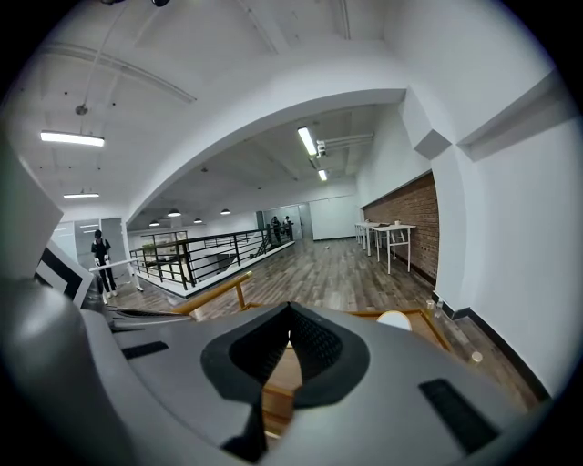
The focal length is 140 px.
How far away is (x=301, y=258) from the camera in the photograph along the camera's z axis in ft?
12.517

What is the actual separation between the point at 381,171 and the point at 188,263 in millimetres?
4299

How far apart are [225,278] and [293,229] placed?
301.4cm

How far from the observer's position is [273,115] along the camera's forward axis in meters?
1.134

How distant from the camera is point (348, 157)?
12.691ft

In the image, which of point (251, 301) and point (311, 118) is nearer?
point (251, 301)

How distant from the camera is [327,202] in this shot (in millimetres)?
5241

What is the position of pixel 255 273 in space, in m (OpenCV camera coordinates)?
(-0.806, 0.846, 3.079)

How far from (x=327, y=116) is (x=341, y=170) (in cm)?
304.3

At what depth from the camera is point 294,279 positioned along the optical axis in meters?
2.431

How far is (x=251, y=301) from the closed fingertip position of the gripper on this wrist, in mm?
1977

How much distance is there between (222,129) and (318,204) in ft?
14.494

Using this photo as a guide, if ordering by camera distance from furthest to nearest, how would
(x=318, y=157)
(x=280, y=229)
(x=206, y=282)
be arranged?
(x=280, y=229), (x=318, y=157), (x=206, y=282)

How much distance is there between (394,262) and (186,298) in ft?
12.839

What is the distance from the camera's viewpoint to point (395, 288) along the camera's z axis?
4.908 ft

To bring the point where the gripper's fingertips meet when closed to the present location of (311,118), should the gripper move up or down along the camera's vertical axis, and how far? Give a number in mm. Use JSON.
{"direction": "up", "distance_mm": 2447}

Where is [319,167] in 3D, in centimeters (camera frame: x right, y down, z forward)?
(99.6, -239.0, 442.1)

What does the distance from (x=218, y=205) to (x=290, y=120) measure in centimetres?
468.4

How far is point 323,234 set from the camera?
529.5 centimetres

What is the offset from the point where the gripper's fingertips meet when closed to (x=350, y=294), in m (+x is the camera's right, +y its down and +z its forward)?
(0.790, 0.701, 1.542)

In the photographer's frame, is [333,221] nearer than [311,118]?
No

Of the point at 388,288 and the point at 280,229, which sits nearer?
the point at 388,288

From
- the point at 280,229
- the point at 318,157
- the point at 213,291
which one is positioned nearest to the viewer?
the point at 213,291

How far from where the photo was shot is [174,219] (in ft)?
14.749

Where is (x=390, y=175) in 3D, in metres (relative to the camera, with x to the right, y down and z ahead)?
(1.871, -1.159, 2.126)

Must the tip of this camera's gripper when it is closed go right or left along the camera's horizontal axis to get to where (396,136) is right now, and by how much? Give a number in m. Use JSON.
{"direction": "right", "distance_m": 1.621}

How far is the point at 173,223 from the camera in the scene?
448.5 cm
